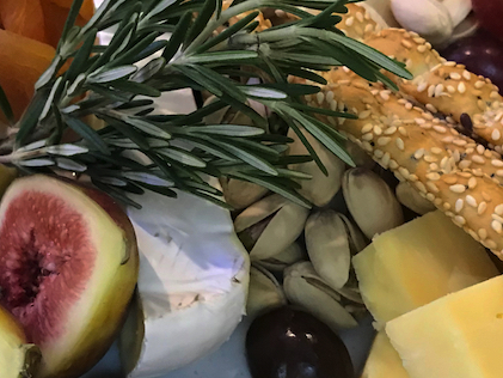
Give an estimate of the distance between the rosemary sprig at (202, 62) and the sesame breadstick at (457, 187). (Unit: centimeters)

6.9cm.

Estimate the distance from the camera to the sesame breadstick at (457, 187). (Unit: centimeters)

21.6cm.

